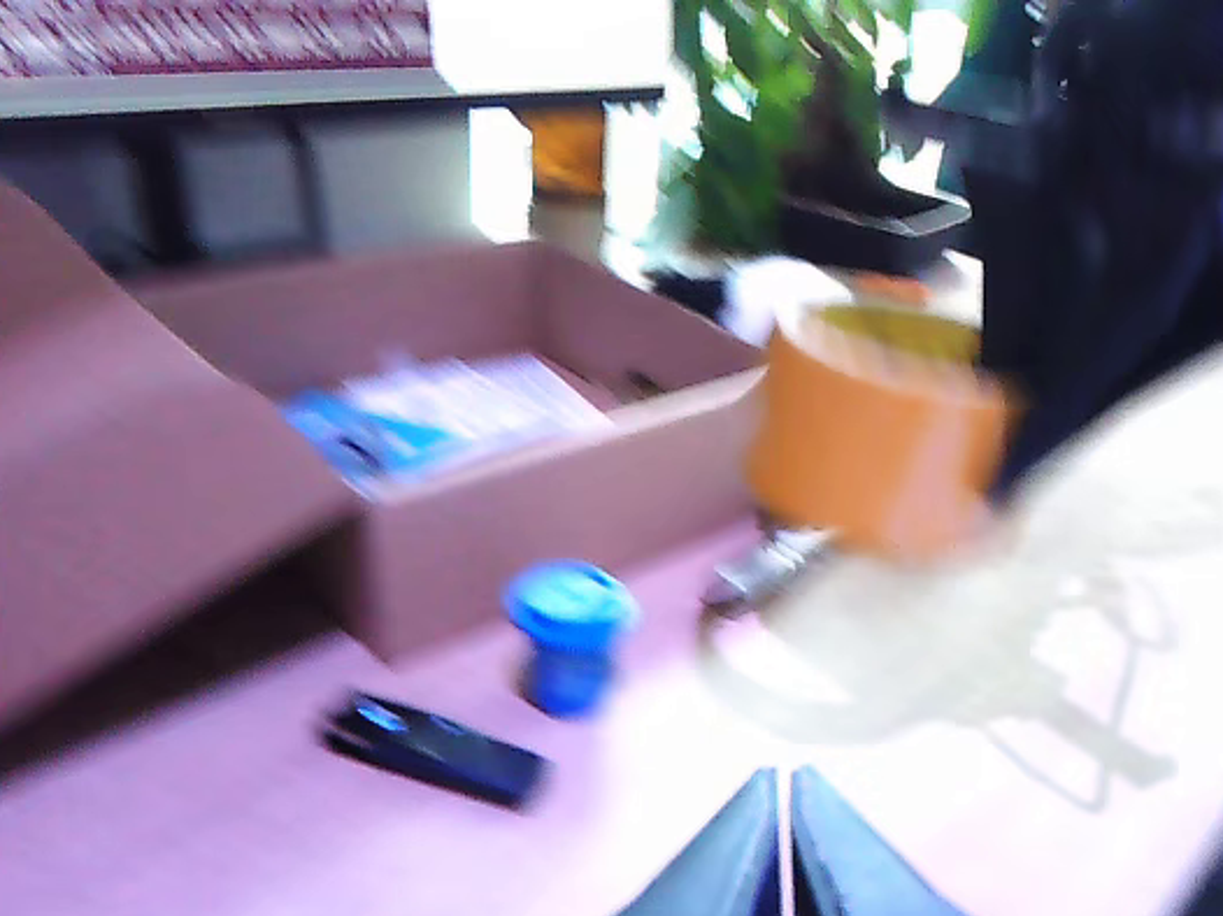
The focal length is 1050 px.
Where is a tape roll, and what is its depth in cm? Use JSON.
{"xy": [884, 428], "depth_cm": 25.6}
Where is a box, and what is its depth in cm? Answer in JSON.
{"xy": [526, 477], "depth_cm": 35.7}
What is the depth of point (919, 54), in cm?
78.0
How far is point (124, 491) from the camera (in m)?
0.27
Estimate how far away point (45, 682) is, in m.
0.27
